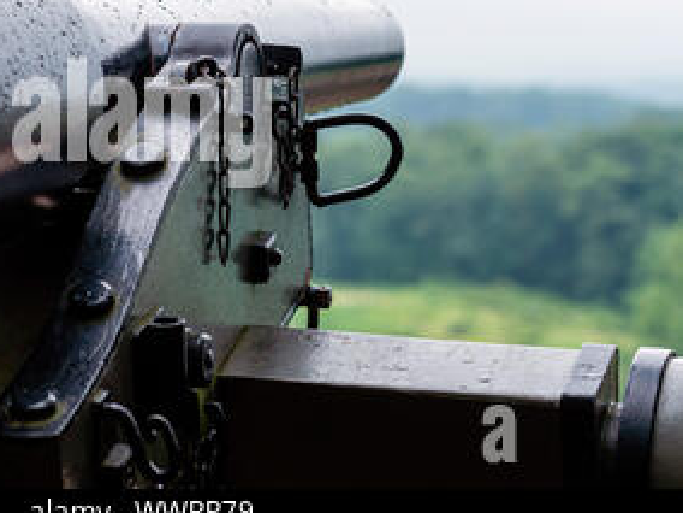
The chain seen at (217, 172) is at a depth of 3.12 meters.
